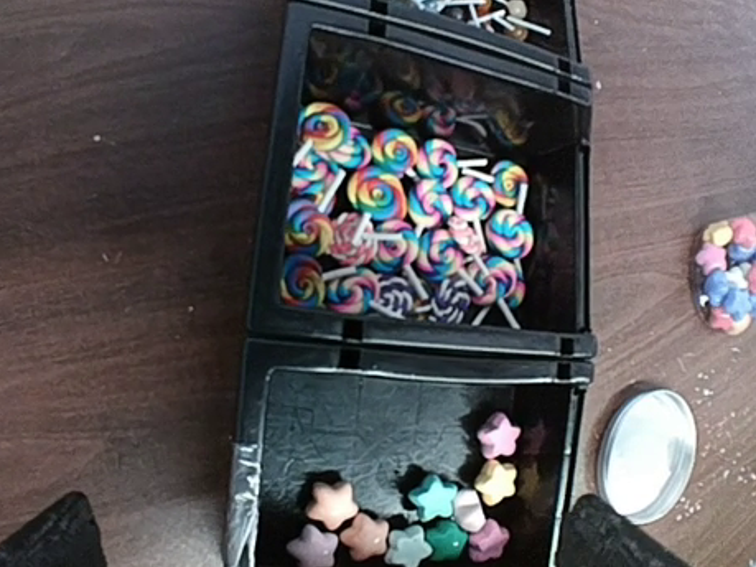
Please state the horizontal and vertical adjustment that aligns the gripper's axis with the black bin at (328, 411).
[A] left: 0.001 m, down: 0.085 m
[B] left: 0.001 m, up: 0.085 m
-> [A] left: 0.001 m, down: 0.085 m
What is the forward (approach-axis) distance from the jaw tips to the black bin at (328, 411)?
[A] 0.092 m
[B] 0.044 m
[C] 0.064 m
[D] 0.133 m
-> [D] 0.133 m
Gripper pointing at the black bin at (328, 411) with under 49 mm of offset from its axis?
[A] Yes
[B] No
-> [B] No
